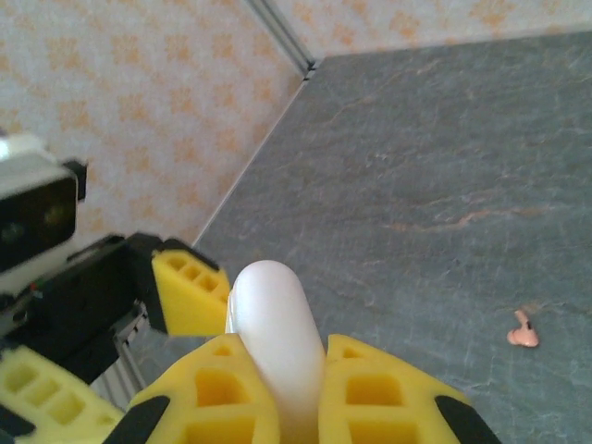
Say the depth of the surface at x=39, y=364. 5.7 inches.
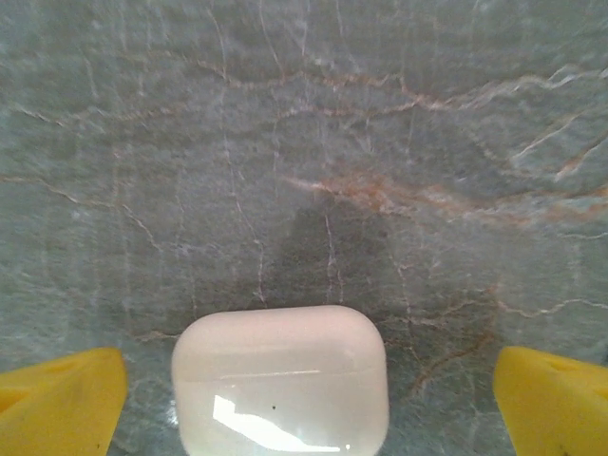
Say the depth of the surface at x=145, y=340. 4.7 inches.
